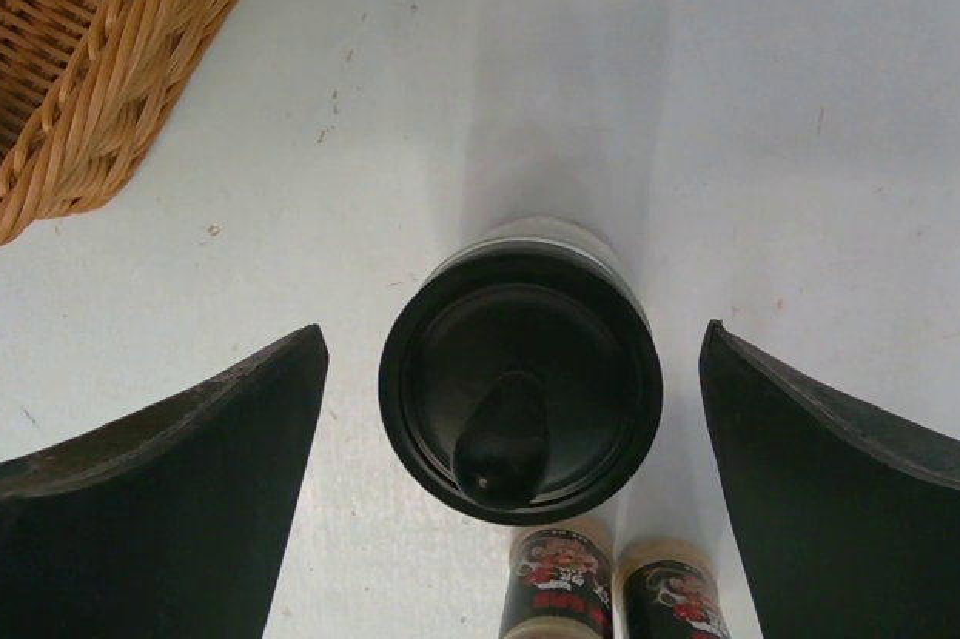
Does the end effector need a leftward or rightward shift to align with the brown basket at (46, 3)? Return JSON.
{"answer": "left"}
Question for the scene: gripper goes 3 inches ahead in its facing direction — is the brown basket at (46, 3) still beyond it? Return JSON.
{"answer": true}
